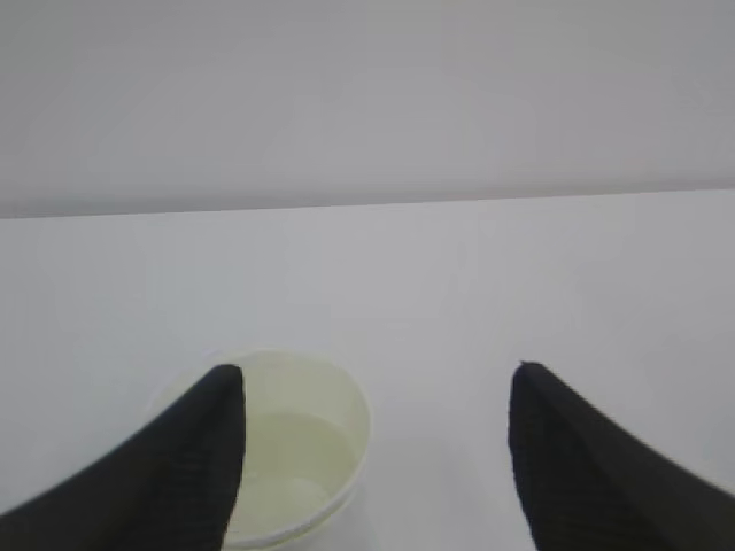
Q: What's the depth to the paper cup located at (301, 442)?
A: 22.4 centimeters
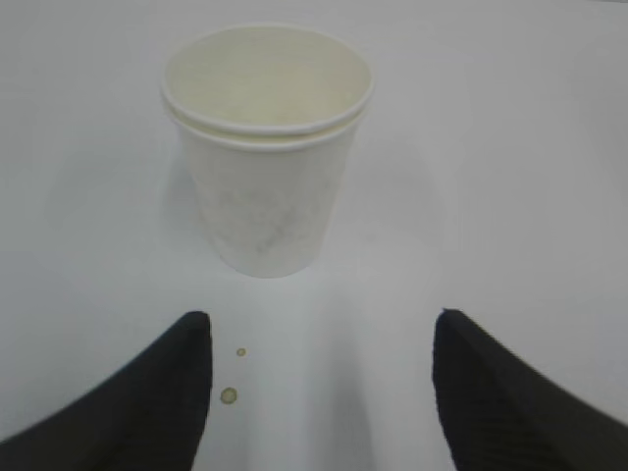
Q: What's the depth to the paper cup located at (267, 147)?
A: 15.4 centimeters
